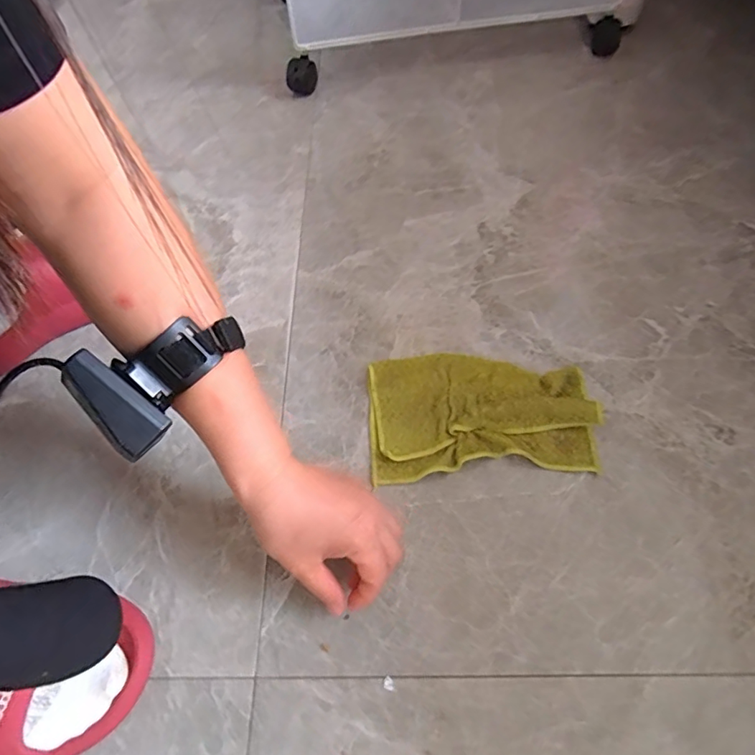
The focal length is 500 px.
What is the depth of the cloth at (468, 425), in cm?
46.9
